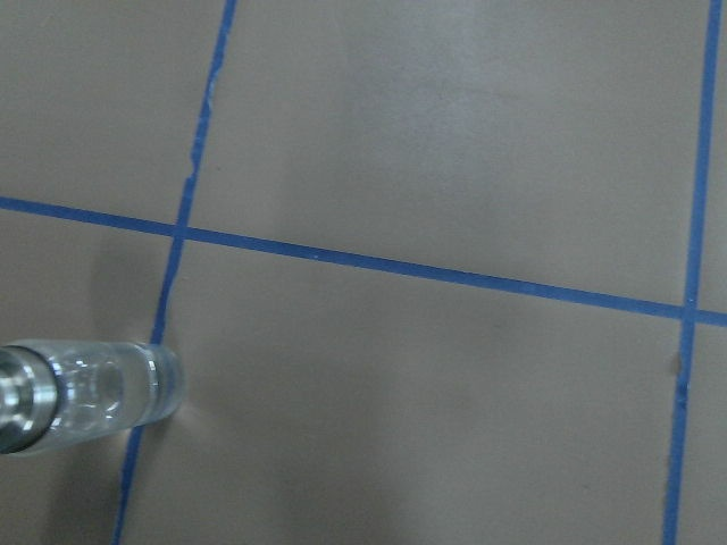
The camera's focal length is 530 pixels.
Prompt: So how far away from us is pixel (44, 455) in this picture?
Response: approximately 410 mm

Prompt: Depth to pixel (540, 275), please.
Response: approximately 411 mm

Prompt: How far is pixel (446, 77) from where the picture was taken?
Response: approximately 435 mm

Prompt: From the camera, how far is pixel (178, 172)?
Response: approximately 436 mm

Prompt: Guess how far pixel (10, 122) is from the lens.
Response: approximately 449 mm

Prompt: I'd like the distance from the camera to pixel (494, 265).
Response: approximately 413 mm

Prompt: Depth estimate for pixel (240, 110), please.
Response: approximately 441 mm

